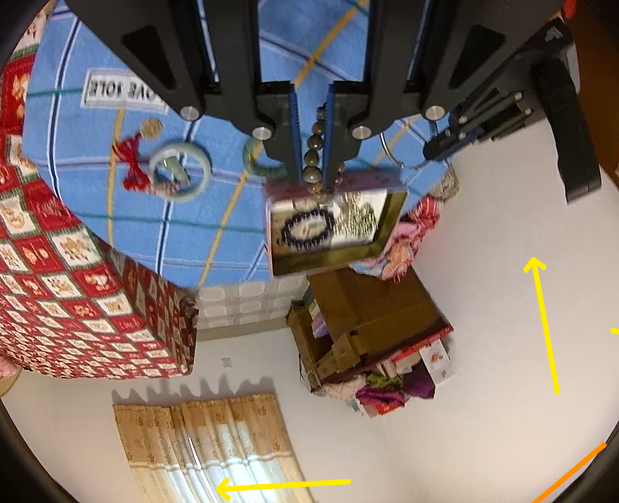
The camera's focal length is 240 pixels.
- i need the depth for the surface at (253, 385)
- Approx. 67.3 inches
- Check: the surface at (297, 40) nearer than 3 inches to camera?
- No
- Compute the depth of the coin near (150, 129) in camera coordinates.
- Approx. 6.8 inches
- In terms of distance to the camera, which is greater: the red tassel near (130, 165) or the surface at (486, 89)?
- The red tassel near (130, 165)
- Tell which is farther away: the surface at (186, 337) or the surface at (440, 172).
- The surface at (186, 337)
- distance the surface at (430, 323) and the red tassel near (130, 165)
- Approx. 56.7 inches
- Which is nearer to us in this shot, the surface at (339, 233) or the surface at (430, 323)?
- The surface at (339, 233)
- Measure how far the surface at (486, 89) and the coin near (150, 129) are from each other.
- Approx. 10.9 inches
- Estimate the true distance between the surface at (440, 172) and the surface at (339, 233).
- Approx. 8.5 inches
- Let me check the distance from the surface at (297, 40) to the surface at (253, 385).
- Approx. 85.9 inches
